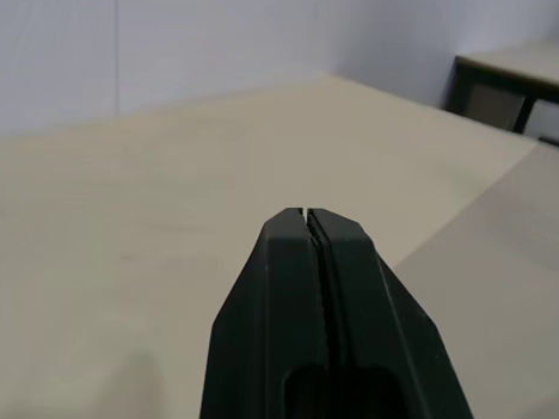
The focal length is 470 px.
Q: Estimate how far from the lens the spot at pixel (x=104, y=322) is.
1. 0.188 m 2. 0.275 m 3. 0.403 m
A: 2
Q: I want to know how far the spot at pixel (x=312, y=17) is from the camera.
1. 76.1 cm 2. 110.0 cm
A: 1
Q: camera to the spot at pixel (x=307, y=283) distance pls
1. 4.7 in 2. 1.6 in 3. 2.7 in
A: 3
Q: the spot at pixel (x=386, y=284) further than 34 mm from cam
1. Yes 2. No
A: 1
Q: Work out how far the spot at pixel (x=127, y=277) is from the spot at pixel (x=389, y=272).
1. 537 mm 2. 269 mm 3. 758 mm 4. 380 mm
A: 2
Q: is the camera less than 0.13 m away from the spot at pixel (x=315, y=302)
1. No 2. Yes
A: 2
